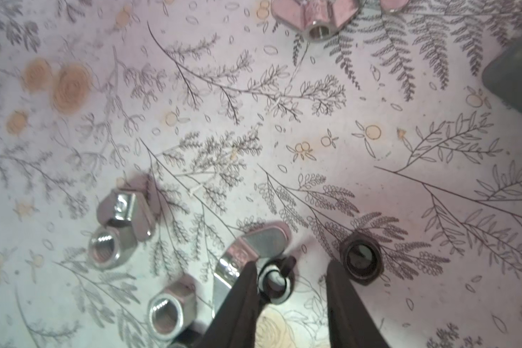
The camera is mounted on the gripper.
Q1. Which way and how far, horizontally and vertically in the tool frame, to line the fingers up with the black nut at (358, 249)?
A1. right by 0.038m; down by 0.022m

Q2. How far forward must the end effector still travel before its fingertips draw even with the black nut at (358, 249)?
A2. approx. 0.030m

